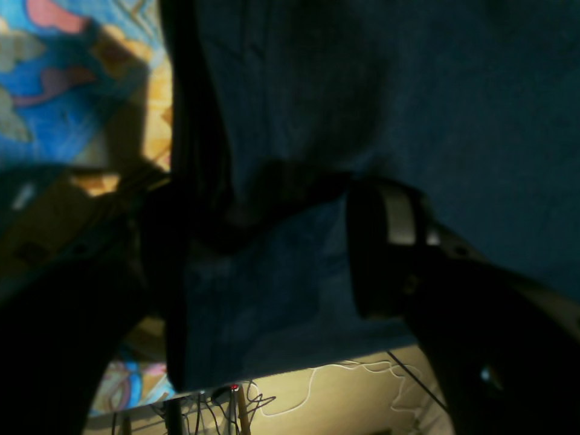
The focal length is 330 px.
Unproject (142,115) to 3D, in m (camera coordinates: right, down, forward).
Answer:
(-0.041, -0.028, 0.090)

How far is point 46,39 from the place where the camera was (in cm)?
7.5

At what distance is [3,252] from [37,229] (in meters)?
0.013

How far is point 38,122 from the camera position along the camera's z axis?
0.083 meters

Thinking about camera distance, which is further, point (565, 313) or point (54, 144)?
point (54, 144)

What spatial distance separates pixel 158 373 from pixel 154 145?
0.323ft

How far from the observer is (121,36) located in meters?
0.080

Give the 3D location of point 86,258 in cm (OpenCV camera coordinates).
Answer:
(-4.4, 0.9, 6.9)

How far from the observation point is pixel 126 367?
133 millimetres

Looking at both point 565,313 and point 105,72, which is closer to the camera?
point 565,313

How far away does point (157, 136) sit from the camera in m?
0.094

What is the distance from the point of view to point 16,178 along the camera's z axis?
0.285ft

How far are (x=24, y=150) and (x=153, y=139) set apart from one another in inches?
1.29

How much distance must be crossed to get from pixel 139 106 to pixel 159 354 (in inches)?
3.73

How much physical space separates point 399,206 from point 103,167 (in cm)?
8.2

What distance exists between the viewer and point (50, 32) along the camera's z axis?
0.245ft

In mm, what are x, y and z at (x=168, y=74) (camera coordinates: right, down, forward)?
(-33, -38, 87)

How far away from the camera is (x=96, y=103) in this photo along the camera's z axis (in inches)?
3.34

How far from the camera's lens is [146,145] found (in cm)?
9.4
